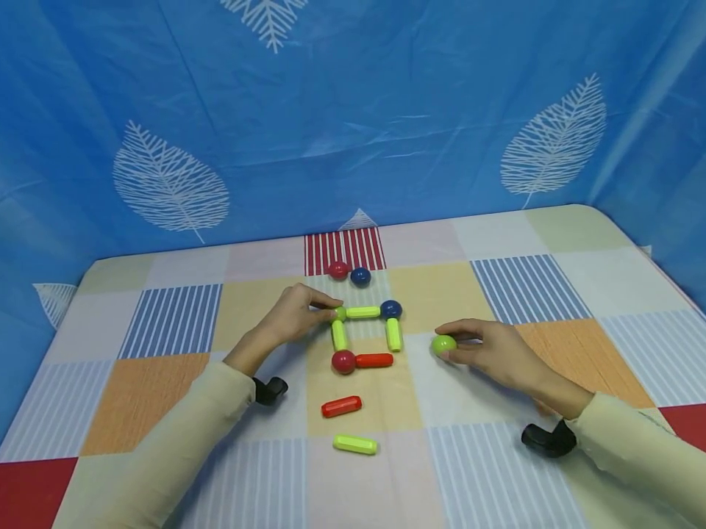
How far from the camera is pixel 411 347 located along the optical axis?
514 millimetres

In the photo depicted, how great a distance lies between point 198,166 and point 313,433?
442mm

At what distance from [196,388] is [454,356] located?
1.032 ft

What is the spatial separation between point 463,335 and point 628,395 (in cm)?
21.2

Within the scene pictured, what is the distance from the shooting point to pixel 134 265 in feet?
2.025

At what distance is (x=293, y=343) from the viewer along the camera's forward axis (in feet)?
1.687

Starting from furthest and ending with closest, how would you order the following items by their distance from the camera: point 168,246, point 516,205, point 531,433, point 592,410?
point 516,205, point 168,246, point 531,433, point 592,410

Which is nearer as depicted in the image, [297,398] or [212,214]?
[297,398]

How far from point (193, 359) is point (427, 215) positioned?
0.504 meters

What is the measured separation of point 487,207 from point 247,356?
0.544 m

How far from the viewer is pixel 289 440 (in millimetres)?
428

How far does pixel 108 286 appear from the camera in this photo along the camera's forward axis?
58.6 centimetres

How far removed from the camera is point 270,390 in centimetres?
41.7

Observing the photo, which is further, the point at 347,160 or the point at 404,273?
the point at 404,273

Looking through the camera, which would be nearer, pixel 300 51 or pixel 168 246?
pixel 300 51

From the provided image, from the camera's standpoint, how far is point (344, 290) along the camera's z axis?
0.583 m

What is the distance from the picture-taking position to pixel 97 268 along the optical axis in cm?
61.3

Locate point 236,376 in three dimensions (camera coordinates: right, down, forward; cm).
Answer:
(-12.6, 13.5, 36.5)

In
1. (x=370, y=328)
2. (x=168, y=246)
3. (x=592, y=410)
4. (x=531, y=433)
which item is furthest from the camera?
(x=168, y=246)

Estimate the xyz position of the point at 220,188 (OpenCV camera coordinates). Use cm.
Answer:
(-21.3, -13.4, 54.1)

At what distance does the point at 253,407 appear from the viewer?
1.498ft

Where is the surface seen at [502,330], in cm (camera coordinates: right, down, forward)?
(18.0, 8.8, 42.6)

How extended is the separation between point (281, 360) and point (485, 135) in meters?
0.501
